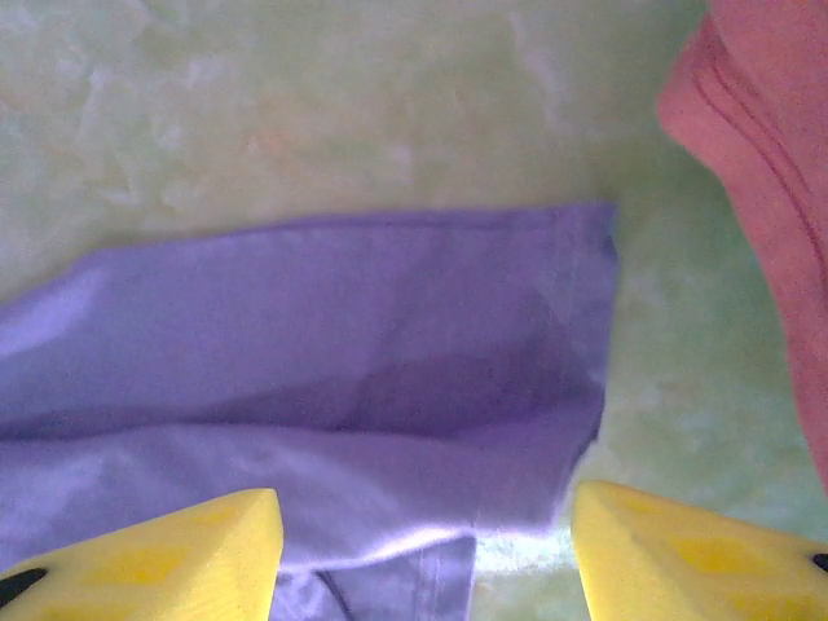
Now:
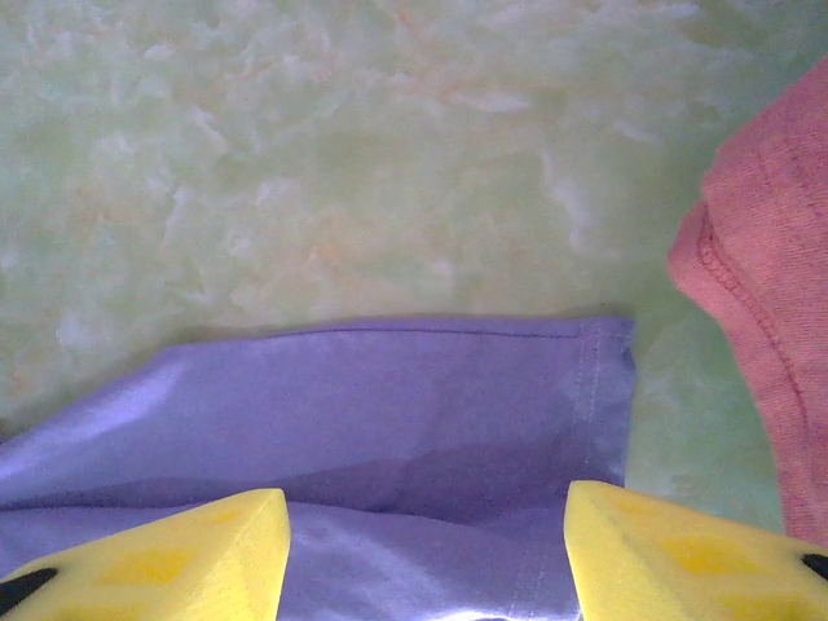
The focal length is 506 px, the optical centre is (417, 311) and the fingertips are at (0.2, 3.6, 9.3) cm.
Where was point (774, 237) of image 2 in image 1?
[798, 25]
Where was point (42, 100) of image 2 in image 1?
out of view
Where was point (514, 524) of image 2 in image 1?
[481, 437]
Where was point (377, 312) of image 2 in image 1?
[327, 207]
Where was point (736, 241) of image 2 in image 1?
[745, 40]
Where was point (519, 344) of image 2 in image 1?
[487, 238]
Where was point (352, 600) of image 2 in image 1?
[298, 525]
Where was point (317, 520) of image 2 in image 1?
[263, 444]
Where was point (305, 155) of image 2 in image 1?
[242, 26]
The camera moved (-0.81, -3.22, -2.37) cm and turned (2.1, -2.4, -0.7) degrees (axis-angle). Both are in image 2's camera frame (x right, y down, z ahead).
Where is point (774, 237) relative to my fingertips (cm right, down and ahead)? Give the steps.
In image 1: (798, 25)
Lens distortion: small
Corrected for the turn = (798, 25) rotated by (-2.1, 2.4, 0.7) degrees = (828, 45)
Shift in y = 45 - 237 = -192 px
Pixels from centre = 45 - 311 = -266 px
Depth = (focal length * move down - pixels from centre * move ahead) / shift = (506 * (-3.22) - (-266) * (-2.37)) / (-192) = (-1629.32 - 630.42) / (-192) = -2259.74 / (-192) = 11.8 cm
Right of the camera = (x - centre x) * depth / focal length = (774 - 417) * 11.8 / 506 = 8.3 cm
Down from the camera = (y - centre y) * depth / focal length = (237 - 311) * 11.8 / 506 = -1.7 cm
From the fingertips = (right, down, depth) - fingertips = (8.3, -1.7, 11.8) - (0.2, 3.6, 9.3) = (8.1, -5.3, 2.5) cm
Between the fingers? no
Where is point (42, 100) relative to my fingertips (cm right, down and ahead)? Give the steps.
In image 1: out of view, so can't triangulate
Depth by eye ~ 22.9 cm
Right of the camera ~ -17.3 cm
Down from the camera ~ -9.7 cm
From the fingertips = (right, down, depth) - fingertips = (-17.3, -9.7, 22.9) - (0.2, 3.6, 9.3) = (-17.5, -13.3, 13.6) cm
Between the fingers? no
